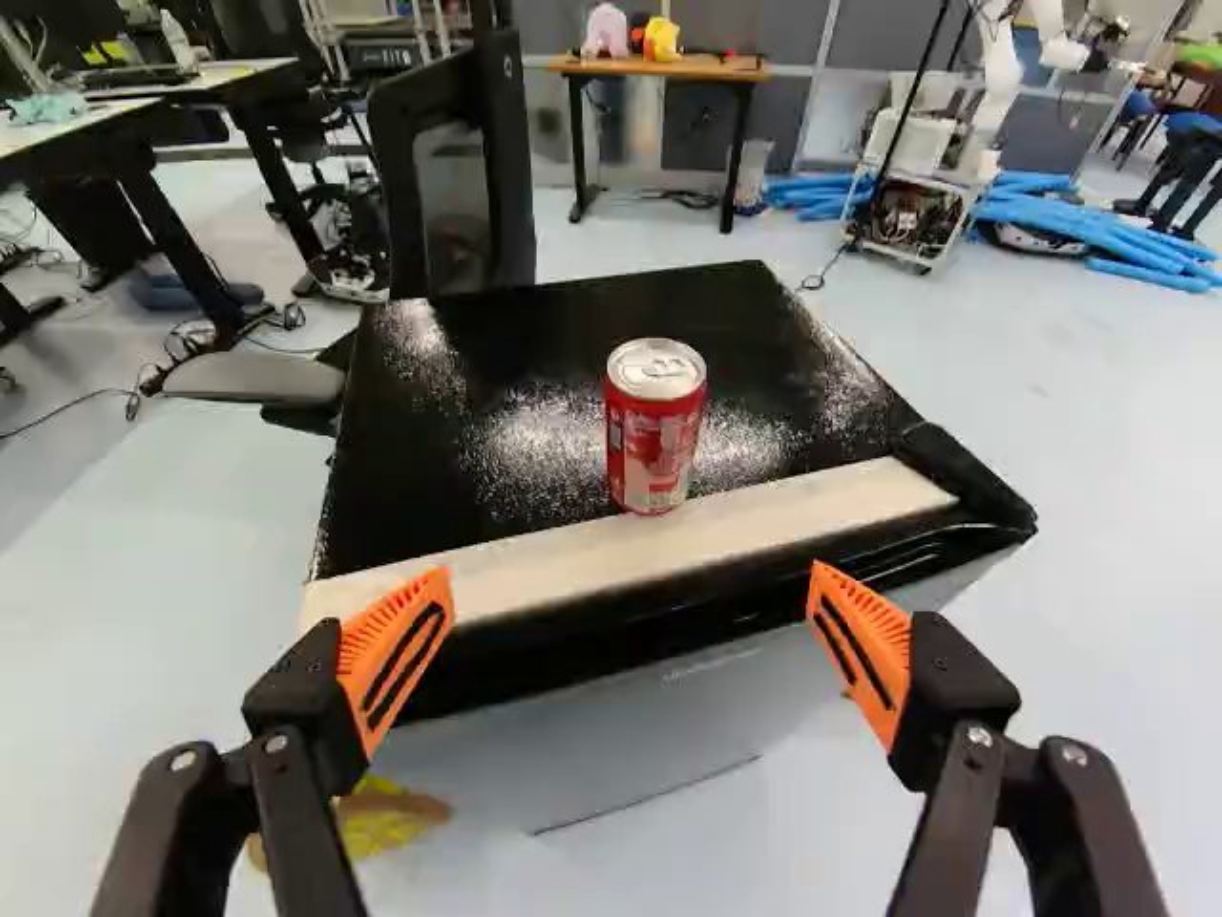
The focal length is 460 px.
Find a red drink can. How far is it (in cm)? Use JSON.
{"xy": [652, 449], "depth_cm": 26.4}
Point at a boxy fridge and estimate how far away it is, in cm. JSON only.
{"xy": [516, 363], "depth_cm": 42.9}
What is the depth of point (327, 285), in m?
1.93
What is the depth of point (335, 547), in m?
0.29
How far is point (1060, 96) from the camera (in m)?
2.48
